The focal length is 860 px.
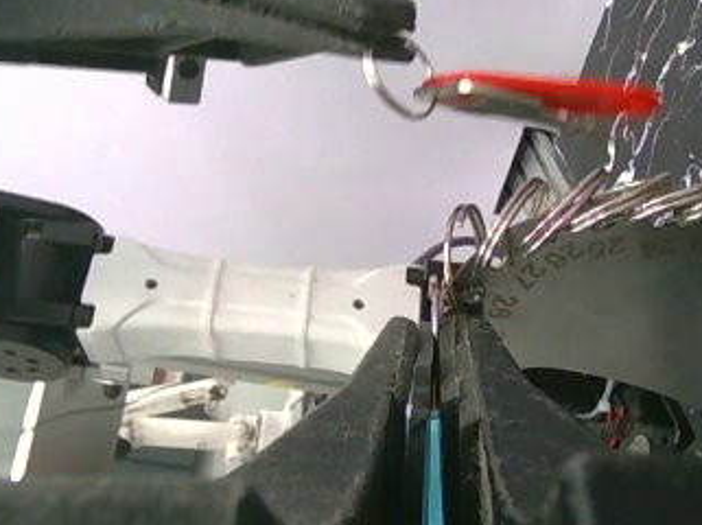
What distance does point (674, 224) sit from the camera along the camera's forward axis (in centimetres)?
14.4

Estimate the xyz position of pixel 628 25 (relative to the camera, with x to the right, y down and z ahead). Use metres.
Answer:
(0.217, -0.186, 0.644)

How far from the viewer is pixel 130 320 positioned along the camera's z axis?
49.8 cm

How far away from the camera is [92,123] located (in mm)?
799

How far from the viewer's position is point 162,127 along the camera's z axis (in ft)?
2.64

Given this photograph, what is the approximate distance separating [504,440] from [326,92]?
72.5cm

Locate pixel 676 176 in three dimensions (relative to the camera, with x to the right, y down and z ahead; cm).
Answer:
(20.9, -5.5, 53.1)

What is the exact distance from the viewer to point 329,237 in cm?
87.9

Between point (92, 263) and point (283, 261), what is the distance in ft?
1.27

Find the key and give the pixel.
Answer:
[541,92]

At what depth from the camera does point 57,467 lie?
1093 millimetres

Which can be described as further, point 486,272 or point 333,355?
point 333,355

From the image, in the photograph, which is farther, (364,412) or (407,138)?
(407,138)

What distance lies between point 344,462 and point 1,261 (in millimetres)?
460

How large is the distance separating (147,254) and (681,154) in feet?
1.10

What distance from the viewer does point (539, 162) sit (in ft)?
2.60

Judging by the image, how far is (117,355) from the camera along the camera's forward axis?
50.7 centimetres

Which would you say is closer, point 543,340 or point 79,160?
point 543,340
